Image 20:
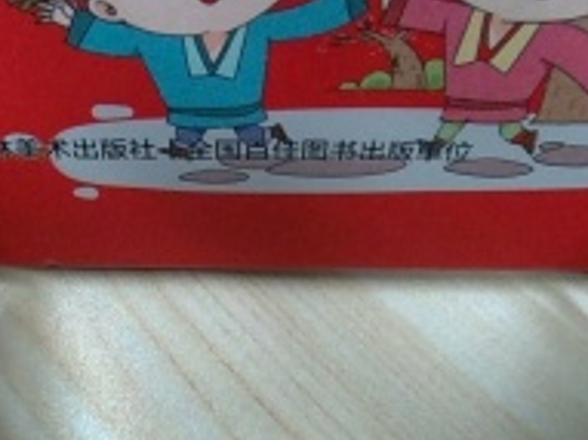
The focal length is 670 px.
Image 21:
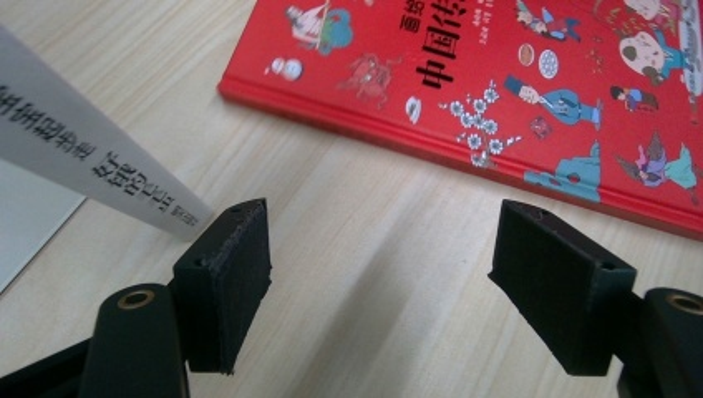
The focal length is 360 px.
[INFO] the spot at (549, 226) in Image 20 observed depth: 84 mm
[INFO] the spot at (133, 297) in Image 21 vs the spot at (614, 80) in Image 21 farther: the spot at (614, 80) in Image 21
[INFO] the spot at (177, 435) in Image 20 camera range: 91 mm
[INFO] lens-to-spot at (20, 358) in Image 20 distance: 92 mm
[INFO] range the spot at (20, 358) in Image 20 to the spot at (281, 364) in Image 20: 37 mm
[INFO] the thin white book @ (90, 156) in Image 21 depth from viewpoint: 74 mm
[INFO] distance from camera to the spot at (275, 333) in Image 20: 98 mm
